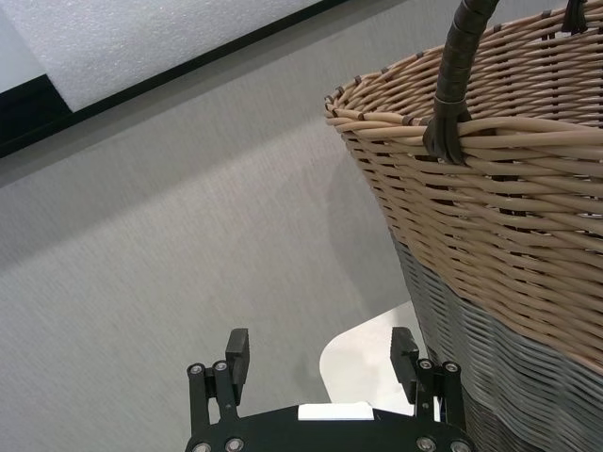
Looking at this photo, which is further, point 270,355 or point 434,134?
point 270,355

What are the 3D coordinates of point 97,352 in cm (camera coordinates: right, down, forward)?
(-29.7, 18.3, 54.5)

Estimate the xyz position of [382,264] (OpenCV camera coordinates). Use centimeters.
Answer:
(14.7, 5.9, 64.1)

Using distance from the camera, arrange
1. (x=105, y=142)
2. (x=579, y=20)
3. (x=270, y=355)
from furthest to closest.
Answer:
(x=270, y=355)
(x=105, y=142)
(x=579, y=20)

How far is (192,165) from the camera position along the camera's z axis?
487 mm

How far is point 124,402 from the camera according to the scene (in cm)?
58.5

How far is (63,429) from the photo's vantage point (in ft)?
1.856

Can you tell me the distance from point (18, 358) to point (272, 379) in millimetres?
388

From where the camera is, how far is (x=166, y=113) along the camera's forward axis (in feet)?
1.486

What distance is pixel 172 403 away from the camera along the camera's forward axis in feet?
2.017

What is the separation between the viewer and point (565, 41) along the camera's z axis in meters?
0.361

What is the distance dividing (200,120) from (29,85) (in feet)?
0.590

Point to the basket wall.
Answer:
[491,217]

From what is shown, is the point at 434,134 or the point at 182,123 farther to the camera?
the point at 182,123

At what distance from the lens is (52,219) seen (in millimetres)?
463

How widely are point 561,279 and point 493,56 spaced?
320 mm

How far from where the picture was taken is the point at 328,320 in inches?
25.67

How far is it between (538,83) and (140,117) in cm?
45.0
